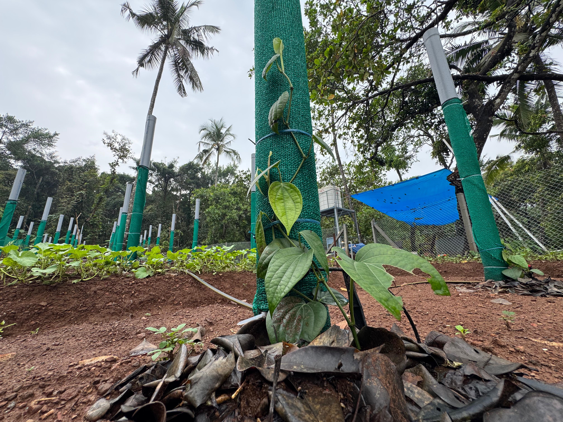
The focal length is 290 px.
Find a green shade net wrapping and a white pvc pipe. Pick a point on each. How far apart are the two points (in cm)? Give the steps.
Green shade net wrapping: pixel (474, 189), depth: about 203.2 cm
White pvc pipe: pixel (439, 65), depth: about 217.9 cm
Gap across the image: about 95.9 cm
Depth gap = 217.9 - 203.2 = 14.7 cm
Total distance = sqrt(gap across the image^2 + depth gap^2) = sqrt(95.9^2 + 14.7^2) = 97.0 cm
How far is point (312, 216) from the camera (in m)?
1.110
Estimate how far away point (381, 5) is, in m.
2.411
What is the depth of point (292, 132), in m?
1.117
